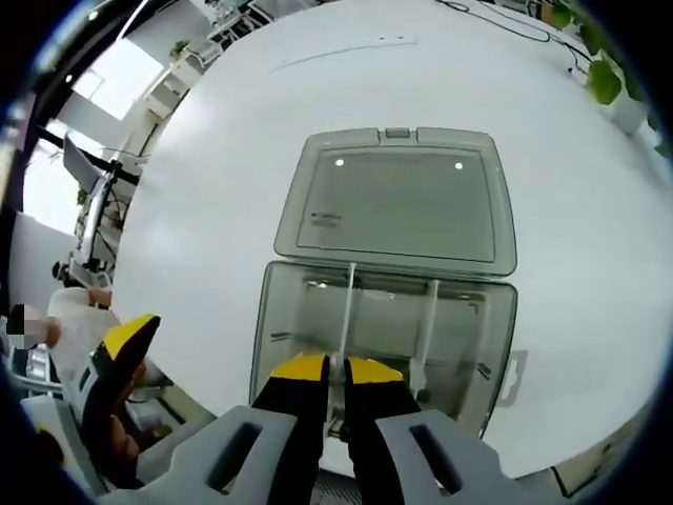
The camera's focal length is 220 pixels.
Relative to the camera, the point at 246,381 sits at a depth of 18.7 cm.
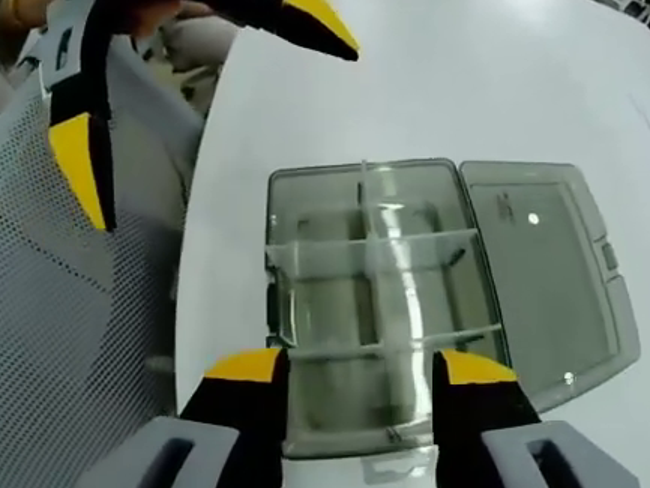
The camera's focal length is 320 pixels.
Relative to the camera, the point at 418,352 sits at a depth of 18.2 cm.
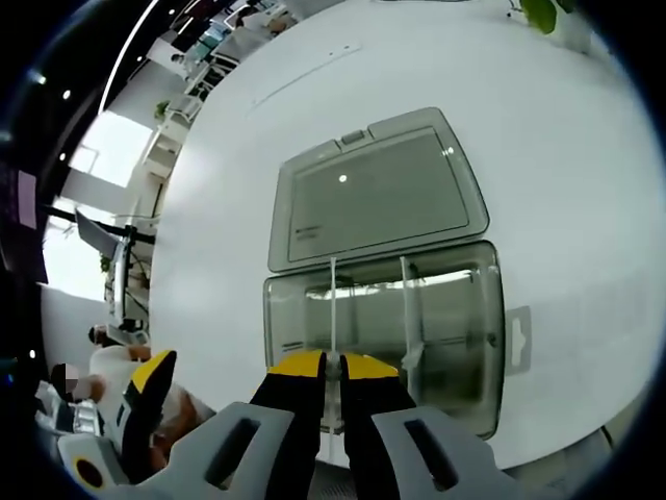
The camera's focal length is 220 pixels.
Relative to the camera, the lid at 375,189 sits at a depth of 15.7 cm.
